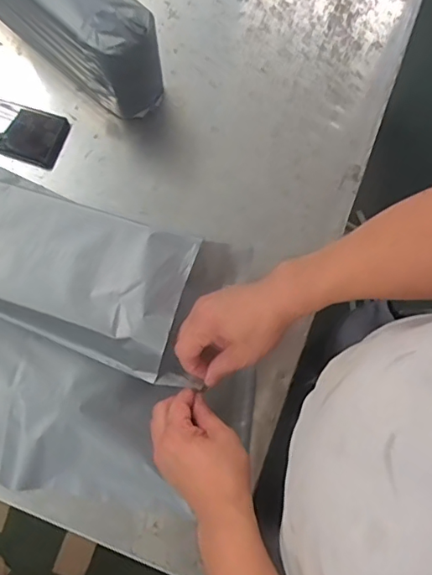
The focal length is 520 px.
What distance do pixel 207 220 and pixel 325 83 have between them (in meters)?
0.27

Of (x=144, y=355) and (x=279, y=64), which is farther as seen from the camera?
(x=279, y=64)

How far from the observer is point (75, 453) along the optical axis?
60.3 cm

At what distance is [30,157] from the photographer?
0.69 m

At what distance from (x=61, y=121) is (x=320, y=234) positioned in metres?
0.39

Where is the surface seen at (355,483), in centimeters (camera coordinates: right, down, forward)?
(8.8, 12.3, 33.2)

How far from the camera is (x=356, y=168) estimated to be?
70.5 centimetres

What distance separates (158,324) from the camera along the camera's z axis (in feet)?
1.80

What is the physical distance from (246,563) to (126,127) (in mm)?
563

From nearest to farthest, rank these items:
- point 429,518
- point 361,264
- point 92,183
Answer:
point 429,518 → point 361,264 → point 92,183

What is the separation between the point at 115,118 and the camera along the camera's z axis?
0.73 meters

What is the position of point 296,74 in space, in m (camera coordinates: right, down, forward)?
(0.118, -0.313, 0.744)

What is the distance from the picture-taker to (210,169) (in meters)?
0.71

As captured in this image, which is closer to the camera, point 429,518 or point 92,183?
point 429,518

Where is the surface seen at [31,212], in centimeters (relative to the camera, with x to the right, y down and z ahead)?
(-20.4, -8.3, 56.4)

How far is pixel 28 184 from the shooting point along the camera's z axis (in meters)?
0.67

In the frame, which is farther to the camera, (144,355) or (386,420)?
(144,355)

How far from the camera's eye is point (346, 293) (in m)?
0.49

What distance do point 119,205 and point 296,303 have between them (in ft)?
1.00

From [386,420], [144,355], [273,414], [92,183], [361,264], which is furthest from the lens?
[92,183]

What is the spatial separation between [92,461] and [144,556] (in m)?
0.12

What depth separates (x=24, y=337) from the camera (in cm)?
62.1

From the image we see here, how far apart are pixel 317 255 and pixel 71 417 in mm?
335
